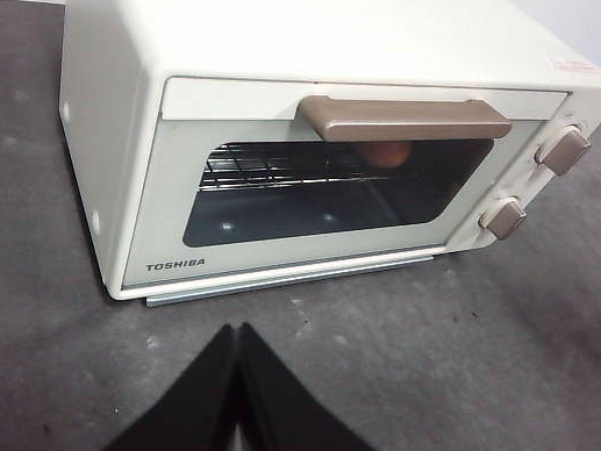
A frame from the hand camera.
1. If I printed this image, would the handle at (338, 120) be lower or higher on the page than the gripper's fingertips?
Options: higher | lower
higher
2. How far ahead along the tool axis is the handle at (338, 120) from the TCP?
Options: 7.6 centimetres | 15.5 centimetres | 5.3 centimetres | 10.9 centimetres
15.5 centimetres
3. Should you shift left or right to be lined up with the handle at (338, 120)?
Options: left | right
right
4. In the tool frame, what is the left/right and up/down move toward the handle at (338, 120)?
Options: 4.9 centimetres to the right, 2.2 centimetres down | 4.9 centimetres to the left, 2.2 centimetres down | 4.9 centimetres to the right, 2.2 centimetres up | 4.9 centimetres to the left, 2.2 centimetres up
4.9 centimetres to the right, 2.2 centimetres up
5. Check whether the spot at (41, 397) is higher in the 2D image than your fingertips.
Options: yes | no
no
